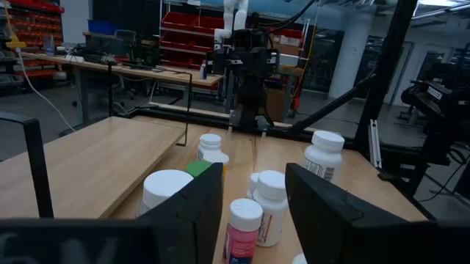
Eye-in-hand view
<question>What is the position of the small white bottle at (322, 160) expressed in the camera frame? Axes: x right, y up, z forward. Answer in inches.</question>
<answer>(5.6, -1.8, 15.6)</answer>
